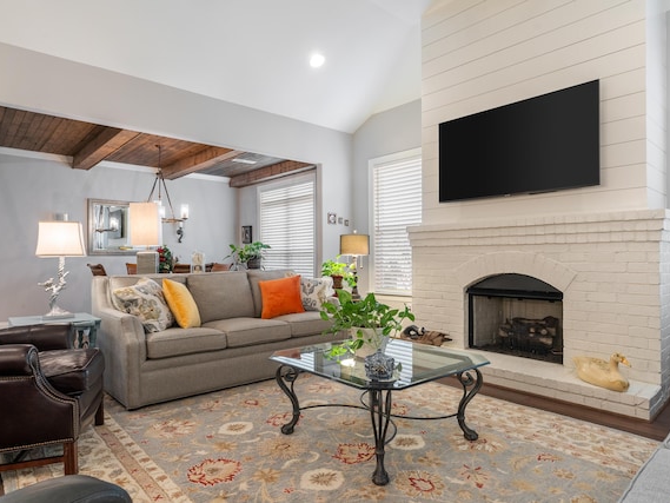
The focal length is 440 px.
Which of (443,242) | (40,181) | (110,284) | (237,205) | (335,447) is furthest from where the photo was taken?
(237,205)

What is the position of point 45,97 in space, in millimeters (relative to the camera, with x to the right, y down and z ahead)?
(-2632, -1401, 3932)

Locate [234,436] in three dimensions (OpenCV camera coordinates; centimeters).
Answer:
(-60, 111, 261)

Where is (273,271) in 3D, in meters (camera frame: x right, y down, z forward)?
(-0.67, 0.22, 4.73)

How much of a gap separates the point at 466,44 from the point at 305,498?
4.24 m

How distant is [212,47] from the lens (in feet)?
14.7

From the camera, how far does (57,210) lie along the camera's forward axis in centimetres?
689

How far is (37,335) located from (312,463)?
1866 mm

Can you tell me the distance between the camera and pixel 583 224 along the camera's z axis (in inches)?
138

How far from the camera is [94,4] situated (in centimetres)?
370

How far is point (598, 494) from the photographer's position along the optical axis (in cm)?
200

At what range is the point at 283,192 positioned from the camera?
26.9 feet

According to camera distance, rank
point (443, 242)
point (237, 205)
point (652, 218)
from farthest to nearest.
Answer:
1. point (237, 205)
2. point (443, 242)
3. point (652, 218)

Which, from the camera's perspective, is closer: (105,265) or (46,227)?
(46,227)

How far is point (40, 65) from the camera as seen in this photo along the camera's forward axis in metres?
3.89

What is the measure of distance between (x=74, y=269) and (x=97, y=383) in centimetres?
533

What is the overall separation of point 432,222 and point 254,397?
2.56 m

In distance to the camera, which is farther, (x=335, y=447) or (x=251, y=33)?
(x=251, y=33)

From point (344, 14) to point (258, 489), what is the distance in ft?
14.7

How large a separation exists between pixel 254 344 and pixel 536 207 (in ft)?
8.94

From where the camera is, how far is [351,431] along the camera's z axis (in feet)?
8.74

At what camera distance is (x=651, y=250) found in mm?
3172

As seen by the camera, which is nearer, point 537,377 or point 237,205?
point 537,377
